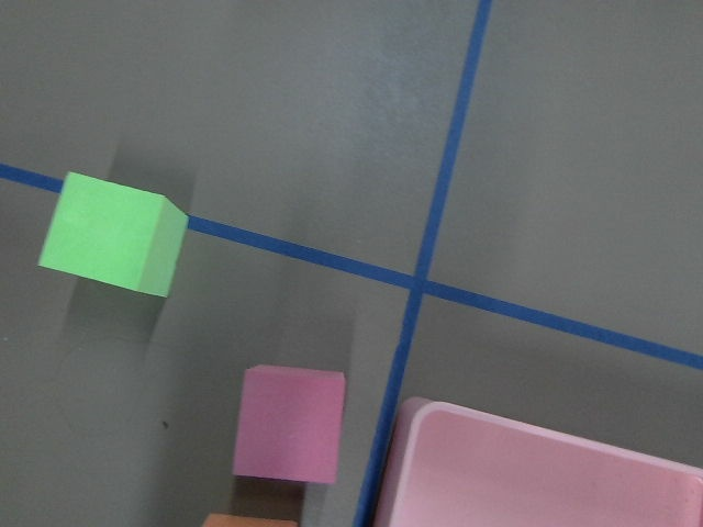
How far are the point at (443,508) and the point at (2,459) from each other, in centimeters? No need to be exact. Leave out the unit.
32
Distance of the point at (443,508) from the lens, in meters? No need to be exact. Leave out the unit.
0.36
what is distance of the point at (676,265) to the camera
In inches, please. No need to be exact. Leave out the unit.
16
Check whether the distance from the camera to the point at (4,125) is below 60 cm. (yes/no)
Yes.
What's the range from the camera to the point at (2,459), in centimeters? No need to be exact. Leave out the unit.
36
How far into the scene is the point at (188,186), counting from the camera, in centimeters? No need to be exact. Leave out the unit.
39
